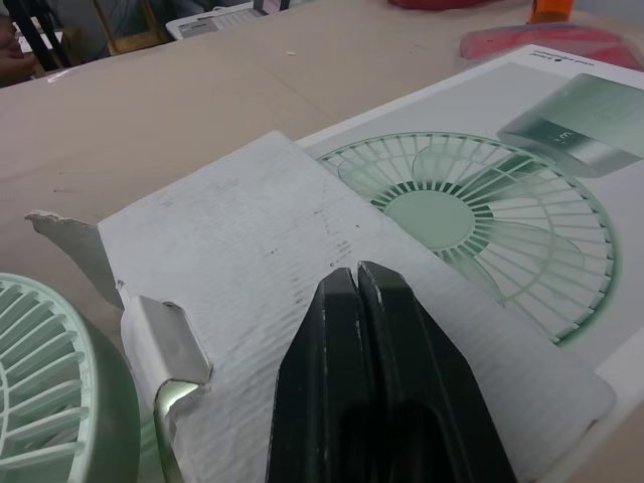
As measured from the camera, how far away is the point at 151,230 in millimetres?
138

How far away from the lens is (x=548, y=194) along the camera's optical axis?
0.137 m

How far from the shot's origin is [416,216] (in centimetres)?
13.8

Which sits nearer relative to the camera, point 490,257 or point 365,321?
point 365,321

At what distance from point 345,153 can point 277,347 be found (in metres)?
0.099

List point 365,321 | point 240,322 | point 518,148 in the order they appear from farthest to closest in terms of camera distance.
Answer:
1. point 518,148
2. point 240,322
3. point 365,321

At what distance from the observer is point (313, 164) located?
14.9cm

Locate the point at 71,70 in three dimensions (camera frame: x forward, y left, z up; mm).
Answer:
(554, 351, 246)

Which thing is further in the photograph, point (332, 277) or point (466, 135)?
point (466, 135)

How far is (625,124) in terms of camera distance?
16.1 cm

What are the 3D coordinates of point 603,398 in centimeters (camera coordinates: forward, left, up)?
(8.0, -5.8, -3.2)

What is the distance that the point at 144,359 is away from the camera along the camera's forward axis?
95 millimetres

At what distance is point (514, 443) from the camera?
7.6 centimetres

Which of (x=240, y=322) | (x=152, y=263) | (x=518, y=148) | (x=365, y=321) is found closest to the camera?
(x=365, y=321)

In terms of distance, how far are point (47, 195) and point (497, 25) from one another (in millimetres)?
528

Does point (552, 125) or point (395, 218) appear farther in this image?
point (552, 125)

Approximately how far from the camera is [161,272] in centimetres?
12.4

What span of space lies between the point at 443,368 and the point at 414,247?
0.184 feet

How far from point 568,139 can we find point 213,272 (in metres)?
0.149

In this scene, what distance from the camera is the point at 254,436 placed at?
83 millimetres

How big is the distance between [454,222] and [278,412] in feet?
0.311

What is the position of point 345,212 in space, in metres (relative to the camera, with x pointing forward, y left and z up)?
(0.129, -0.008, 0.010)

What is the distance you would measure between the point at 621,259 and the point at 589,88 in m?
0.113
